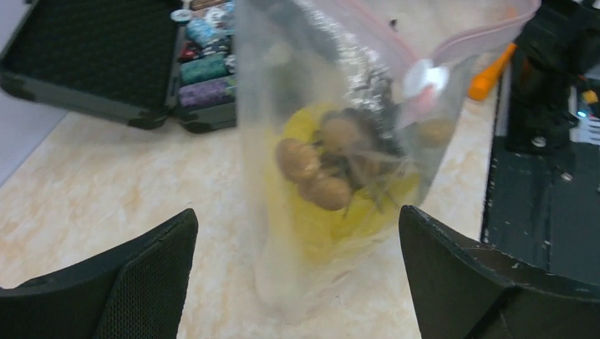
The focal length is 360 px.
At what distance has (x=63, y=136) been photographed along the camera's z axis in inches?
24.68

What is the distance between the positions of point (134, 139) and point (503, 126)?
55.1 cm

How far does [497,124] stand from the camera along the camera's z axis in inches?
18.78

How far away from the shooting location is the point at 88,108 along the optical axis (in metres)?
0.490

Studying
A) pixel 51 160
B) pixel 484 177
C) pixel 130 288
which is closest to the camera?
pixel 130 288

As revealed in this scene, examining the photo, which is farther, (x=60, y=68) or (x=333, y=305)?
(x=60, y=68)

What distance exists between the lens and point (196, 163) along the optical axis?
53.4cm

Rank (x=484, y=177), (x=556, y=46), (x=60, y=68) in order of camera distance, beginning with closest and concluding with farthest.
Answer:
(x=556, y=46) → (x=484, y=177) → (x=60, y=68)

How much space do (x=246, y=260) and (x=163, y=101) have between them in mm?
283

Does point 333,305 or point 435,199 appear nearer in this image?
point 333,305

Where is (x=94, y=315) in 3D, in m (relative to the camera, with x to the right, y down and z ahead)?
(-0.043, 0.030, 0.074)

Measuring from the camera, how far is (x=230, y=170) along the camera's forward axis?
0.514m

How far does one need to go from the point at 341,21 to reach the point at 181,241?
10.5 cm

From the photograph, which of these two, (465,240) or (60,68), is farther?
(60,68)

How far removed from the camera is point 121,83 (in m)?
0.541

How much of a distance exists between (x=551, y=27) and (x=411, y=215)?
14.56 inches

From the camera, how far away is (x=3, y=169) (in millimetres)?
604

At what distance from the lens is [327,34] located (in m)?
0.151

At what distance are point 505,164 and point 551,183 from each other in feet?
0.171

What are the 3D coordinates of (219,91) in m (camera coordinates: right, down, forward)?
(-0.117, -0.113, 0.522)

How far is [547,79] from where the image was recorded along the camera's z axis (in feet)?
1.404

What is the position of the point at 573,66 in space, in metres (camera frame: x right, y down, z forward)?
(0.295, -0.111, 0.385)

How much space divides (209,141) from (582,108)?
0.517 meters
